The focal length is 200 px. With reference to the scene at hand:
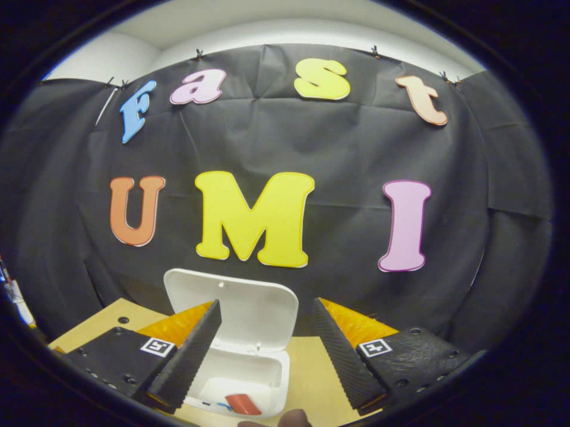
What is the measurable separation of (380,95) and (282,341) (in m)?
0.793

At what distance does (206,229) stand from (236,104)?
48.1cm

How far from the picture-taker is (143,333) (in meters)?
0.062

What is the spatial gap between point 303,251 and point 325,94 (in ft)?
1.861

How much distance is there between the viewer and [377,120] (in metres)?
0.475

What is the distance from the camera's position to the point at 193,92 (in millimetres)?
514

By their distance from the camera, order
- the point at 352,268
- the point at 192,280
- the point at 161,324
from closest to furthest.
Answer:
the point at 161,324 < the point at 192,280 < the point at 352,268

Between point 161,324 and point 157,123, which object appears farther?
point 157,123

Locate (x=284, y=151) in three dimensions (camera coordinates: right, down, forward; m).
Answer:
(0.002, -0.203, 0.520)

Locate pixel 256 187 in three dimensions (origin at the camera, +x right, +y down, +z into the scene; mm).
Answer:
(-78, -84, 522)

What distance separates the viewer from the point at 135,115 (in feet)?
1.702

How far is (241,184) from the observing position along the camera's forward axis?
20.68 inches

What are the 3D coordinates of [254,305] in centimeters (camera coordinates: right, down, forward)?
(-3.7, 13.3, 21.4)

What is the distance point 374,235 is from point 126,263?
2.934 feet

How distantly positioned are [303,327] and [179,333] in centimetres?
60.3

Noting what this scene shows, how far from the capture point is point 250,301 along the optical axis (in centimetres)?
21.3

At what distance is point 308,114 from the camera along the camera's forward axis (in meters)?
0.507

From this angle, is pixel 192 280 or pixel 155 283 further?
pixel 155 283

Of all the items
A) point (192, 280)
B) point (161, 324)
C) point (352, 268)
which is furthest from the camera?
point (352, 268)

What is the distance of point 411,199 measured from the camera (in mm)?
457

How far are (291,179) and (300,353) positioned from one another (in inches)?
25.83

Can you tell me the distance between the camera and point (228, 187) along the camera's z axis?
52.5 cm

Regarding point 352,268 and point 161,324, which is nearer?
point 161,324
